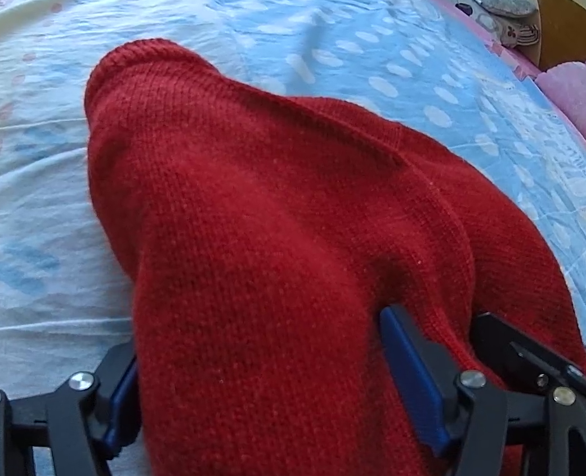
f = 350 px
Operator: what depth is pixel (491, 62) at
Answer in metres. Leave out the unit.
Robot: 0.59
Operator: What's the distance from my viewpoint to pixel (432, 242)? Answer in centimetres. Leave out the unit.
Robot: 14
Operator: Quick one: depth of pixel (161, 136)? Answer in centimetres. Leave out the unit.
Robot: 11
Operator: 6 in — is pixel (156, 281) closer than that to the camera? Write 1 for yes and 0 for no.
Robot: 1
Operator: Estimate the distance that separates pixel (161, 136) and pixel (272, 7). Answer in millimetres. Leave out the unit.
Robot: 322
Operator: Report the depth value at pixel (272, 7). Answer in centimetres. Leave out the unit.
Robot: 34
